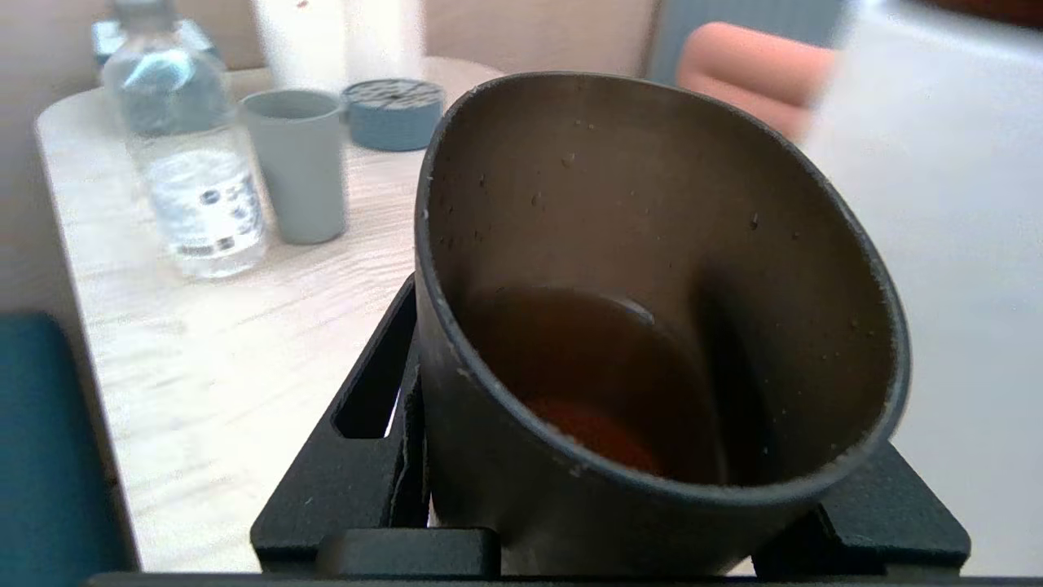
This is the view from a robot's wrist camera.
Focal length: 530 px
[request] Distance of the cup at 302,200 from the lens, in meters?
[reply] Somewhere near 0.461 meters.
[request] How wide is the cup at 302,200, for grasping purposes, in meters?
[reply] Best guess: 0.067 meters.
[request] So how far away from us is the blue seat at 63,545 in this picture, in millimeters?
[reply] 557 millimeters or so.
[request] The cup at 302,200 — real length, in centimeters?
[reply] Somewhere around 13.7 centimeters.
